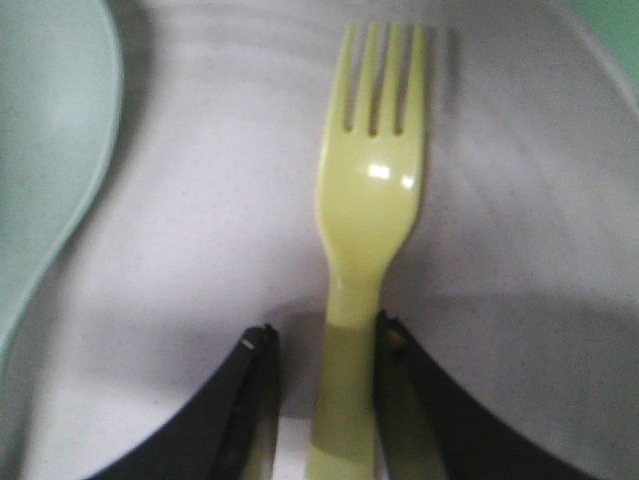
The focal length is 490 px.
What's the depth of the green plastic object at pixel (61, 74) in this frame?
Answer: approx. 12.3 centimetres
